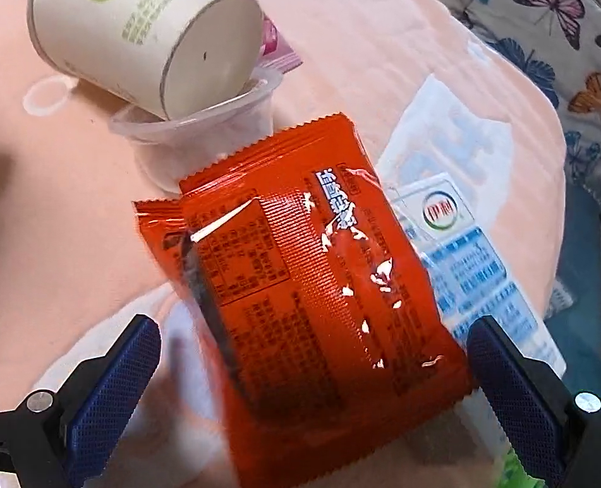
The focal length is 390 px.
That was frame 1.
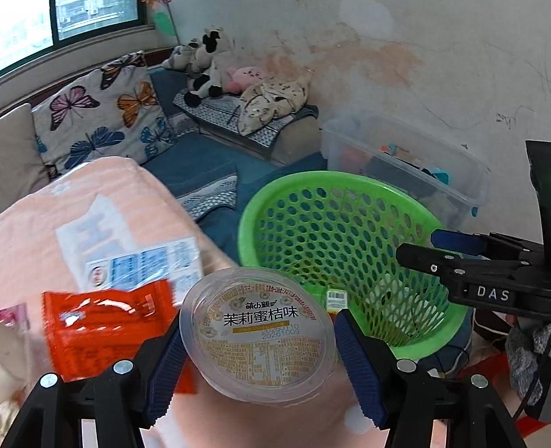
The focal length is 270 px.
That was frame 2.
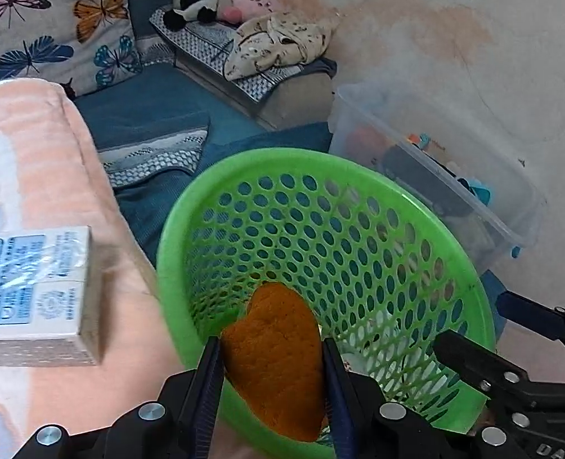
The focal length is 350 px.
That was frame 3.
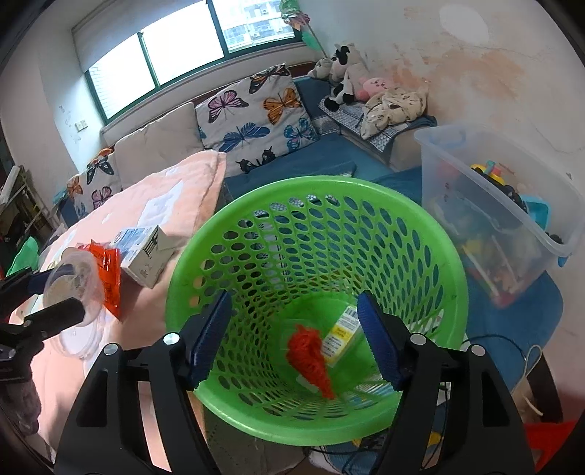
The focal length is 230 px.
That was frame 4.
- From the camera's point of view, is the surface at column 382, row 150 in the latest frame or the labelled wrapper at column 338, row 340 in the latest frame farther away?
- the surface at column 382, row 150 in the latest frame
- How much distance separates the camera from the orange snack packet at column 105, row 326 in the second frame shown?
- Estimated at 14.4 cm.
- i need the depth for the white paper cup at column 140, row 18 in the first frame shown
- The white paper cup at column 140, row 18 in the first frame shown sits about 9.2 cm away.
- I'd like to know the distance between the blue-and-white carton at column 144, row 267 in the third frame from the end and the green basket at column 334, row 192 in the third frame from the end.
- Straight line: 27.6 cm.
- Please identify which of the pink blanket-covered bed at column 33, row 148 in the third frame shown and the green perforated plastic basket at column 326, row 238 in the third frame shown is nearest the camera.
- Closer: the pink blanket-covered bed
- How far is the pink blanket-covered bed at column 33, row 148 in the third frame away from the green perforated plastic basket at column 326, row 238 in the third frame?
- The distance is about 31.2 cm.
